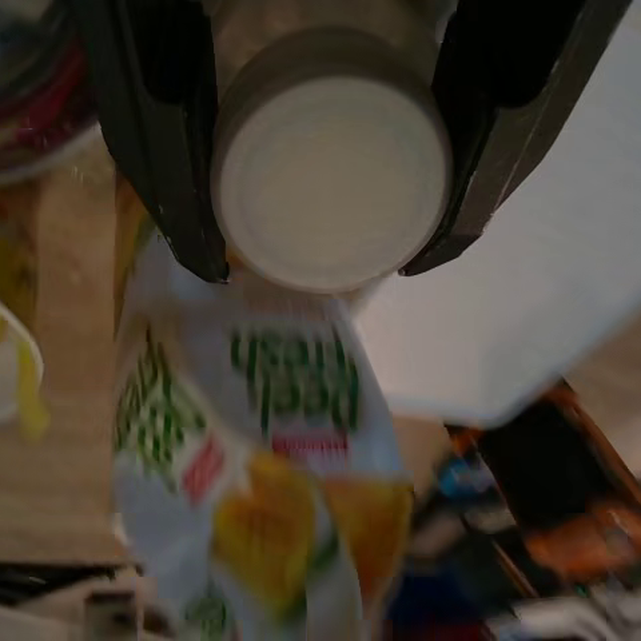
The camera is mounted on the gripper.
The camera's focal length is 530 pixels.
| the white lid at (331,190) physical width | 3.3 cm. |
